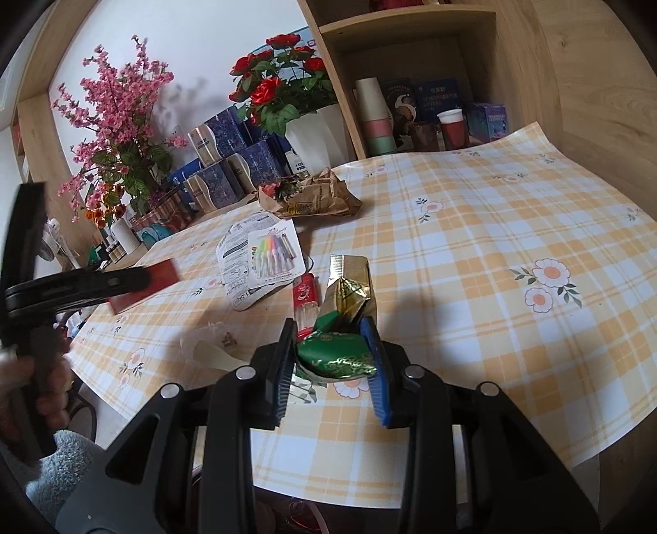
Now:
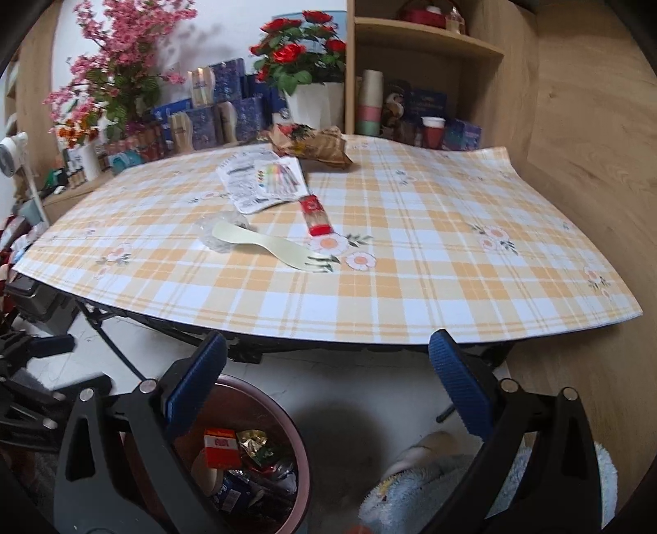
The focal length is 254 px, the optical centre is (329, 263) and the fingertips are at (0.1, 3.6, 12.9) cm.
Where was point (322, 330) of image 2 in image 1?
[294, 483]
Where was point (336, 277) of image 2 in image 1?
[319, 410]
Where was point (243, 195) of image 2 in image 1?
[237, 284]
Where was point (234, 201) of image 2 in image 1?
[228, 295]
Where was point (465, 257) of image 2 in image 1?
[504, 343]
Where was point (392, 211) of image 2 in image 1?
[407, 277]
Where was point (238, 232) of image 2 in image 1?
[215, 355]
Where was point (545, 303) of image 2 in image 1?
[613, 392]
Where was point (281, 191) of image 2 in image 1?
[276, 272]
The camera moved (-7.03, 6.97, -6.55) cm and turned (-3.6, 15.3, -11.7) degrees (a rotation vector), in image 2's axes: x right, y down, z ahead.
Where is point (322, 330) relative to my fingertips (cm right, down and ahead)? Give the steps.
Match in image 1: (294, 483)
Lens distortion: too large to triangulate
Depth by eye ≈ 16.7 cm
Right of the camera = (x - centre x) · depth / focal length = (322 - 329) · 16.7 / 254 = -0.5 cm
Down from the camera = (y - centre y) · depth / focal length = (330 - 263) · 16.7 / 254 = 4.4 cm
From the fingertips = (right, down, depth) - fingertips = (-0.5, 4.4, 16.7) - (0.1, 3.6, 12.9) = (-0.6, 0.8, 3.8) cm
Would the fingertips close on that exact spot? no
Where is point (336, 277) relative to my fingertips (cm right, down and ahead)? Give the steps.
Match in image 1: (319, 410)
Lens distortion: significant, but it mostly cancels in the depth
Corrected for the turn = (319, 410) rotated by (3.6, -15.3, 11.7) degrees = (221, 386)
Parallax in x = 221 - 336 = -115 px
Pixels from centre = 221 - 329 = -108 px
Depth = (focal length · move right - pixels from centre · move ahead) / parallax = (254 · (-7.03) - (-108) · (-6.55)) / (-115) = (-1785.62 - 707.4) / (-115) = -2493.02 / (-115) = 21.7 cm
Right of the camera = (x - centre x) · depth / focal length = (336 - 329) · 21.7 / 254 = 0.6 cm
Down from the camera = (y - centre y) · depth / focal length = (277 - 263) · 21.7 / 254 = 1.2 cm
From the fingertips = (right, down, depth) - fingertips = (0.6, 1.2, 21.7) - (0.1, 3.6, 12.9) = (0.5, -2.4, 8.8) cm
Would the fingertips close on that exact spot? no
